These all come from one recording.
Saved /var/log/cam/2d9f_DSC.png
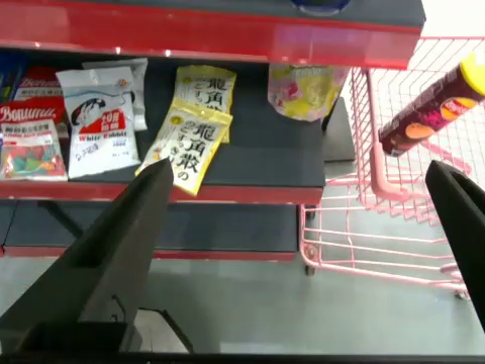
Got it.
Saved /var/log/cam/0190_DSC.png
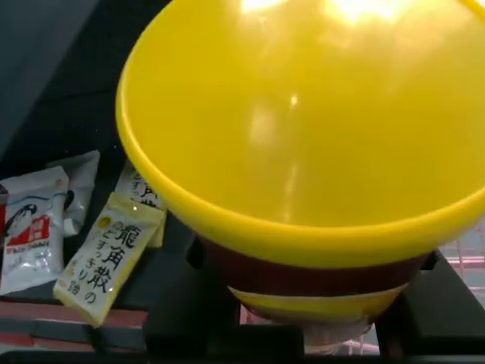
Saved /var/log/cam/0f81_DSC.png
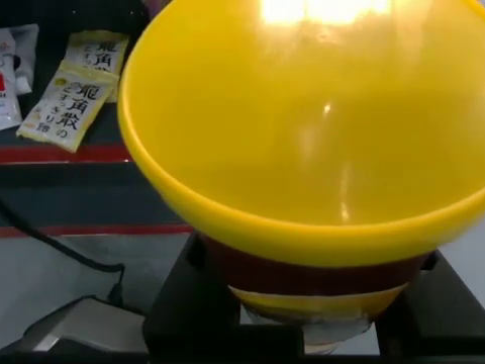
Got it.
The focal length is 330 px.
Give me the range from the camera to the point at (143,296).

Approximately 106.4 cm.

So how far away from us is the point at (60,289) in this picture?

Approximately 108.9 cm.

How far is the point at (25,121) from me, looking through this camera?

Approximately 71.4 cm.

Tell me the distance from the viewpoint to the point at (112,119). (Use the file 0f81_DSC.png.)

Approximately 70.6 cm.

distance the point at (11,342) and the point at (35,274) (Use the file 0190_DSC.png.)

Approximately 73.5 cm.

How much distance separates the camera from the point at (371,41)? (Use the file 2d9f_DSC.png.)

Approximately 29.5 cm.

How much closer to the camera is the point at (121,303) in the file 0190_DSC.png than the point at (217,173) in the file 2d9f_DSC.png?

16.2 cm.

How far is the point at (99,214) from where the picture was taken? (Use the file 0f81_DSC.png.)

Approximately 105.6 cm.

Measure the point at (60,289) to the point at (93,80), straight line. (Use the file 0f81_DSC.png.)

Approximately 70.7 cm.

